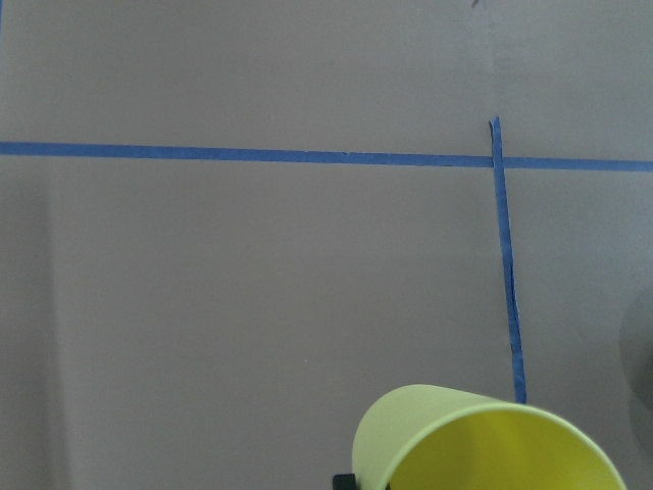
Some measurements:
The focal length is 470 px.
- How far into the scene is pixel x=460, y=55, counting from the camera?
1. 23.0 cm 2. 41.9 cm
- 2
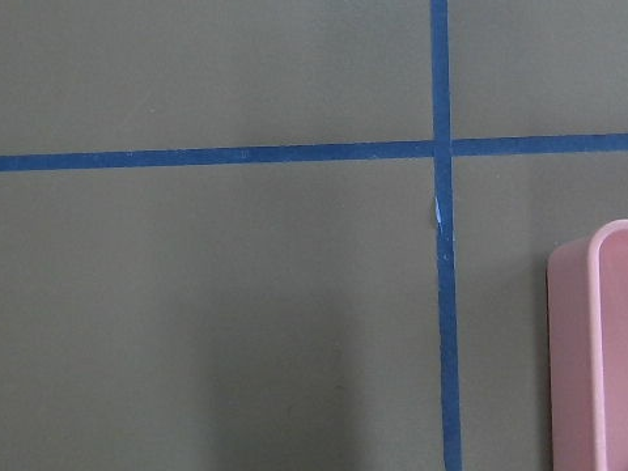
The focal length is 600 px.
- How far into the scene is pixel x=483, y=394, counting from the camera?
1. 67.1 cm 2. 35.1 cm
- 2
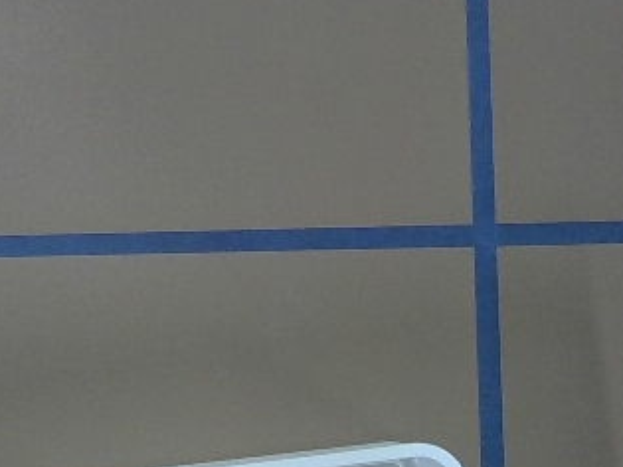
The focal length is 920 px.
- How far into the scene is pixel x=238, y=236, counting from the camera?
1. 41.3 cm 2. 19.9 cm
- 1
